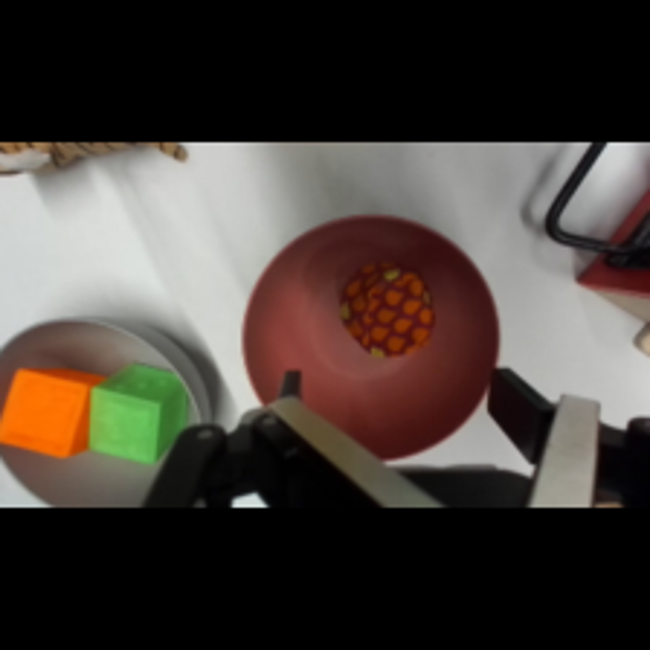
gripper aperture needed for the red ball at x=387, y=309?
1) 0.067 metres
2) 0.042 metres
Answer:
1) 0.067 metres
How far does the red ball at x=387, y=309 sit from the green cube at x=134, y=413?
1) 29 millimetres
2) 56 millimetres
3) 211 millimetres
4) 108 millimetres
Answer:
3) 211 millimetres
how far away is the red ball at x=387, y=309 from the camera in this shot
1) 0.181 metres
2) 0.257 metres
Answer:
2) 0.257 metres
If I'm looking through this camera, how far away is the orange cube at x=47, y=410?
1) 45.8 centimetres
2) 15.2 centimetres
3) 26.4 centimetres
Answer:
3) 26.4 centimetres
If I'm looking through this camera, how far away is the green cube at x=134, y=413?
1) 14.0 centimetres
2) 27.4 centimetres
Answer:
2) 27.4 centimetres
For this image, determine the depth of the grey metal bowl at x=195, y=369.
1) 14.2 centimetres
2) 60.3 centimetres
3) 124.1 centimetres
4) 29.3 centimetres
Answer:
4) 29.3 centimetres
